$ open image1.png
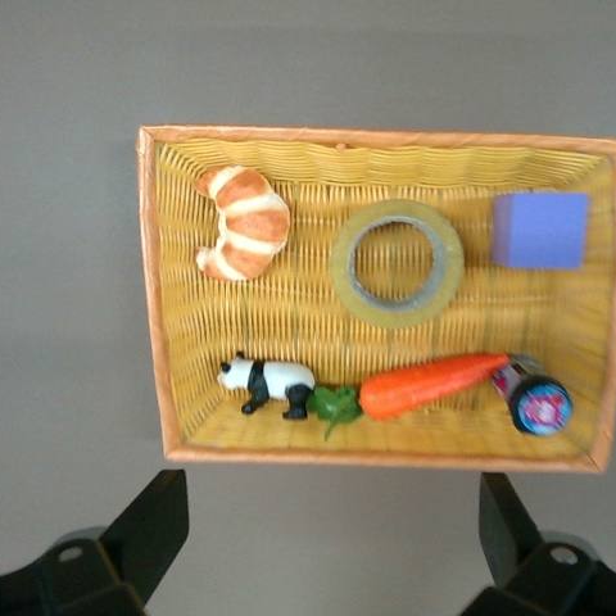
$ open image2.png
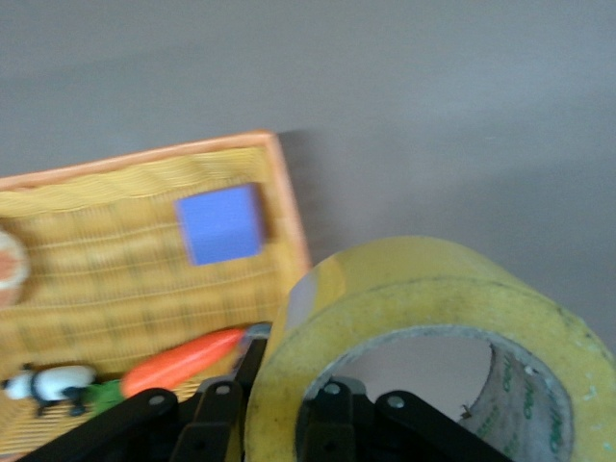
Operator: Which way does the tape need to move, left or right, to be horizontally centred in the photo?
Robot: left
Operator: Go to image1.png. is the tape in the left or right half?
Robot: right
